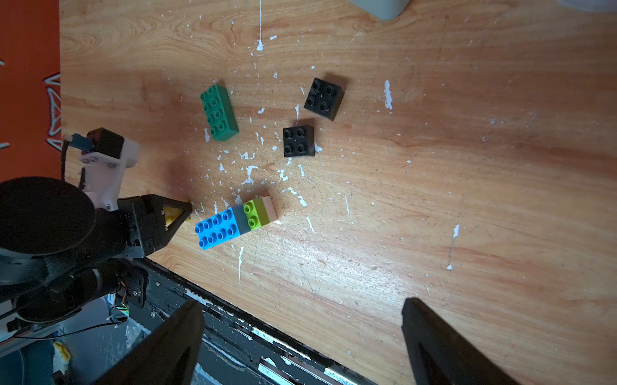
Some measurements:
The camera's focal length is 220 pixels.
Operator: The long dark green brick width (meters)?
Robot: 0.036 metres
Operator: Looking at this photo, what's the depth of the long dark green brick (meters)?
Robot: 0.285 metres
